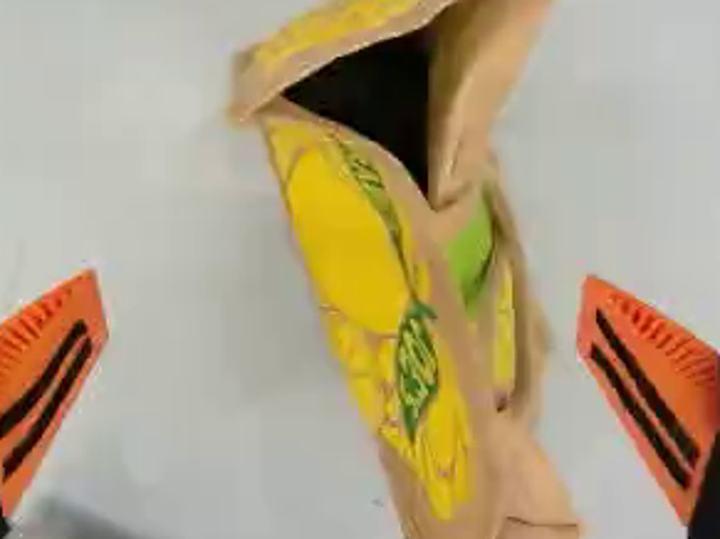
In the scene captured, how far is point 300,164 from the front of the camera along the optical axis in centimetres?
53.7

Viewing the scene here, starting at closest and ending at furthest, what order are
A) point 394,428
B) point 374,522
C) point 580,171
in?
point 394,428 < point 580,171 < point 374,522

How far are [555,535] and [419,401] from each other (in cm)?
12.9

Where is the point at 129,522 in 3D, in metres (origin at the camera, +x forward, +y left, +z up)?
(0.717, 0.261, -0.281)

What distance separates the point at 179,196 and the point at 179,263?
0.073m

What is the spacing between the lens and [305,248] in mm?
592

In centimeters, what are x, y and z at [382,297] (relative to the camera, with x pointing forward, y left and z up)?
(50.3, -1.7, -2.2)

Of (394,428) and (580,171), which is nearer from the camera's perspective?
(394,428)

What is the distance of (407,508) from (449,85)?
0.351m

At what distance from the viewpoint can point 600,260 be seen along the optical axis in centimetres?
67.0

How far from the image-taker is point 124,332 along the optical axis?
26.18 inches

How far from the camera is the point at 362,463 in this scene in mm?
713

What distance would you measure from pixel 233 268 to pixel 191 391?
0.147 m

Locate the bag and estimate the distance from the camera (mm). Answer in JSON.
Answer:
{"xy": [394, 315], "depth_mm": 502}

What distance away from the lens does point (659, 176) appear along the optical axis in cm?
64.9

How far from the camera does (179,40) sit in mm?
588

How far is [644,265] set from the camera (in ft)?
2.210

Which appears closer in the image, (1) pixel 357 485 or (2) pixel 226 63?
(2) pixel 226 63
